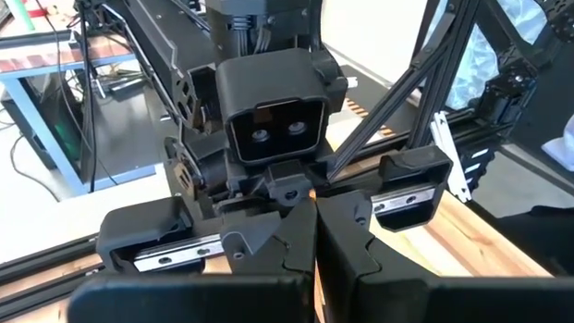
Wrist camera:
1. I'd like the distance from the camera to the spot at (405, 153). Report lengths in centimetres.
17 centimetres
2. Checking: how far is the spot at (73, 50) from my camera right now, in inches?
41 inches
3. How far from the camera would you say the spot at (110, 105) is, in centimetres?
205 centimetres
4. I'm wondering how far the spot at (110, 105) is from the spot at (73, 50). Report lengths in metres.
1.13 metres
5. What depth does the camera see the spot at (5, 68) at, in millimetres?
965 millimetres
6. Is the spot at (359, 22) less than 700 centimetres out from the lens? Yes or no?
yes
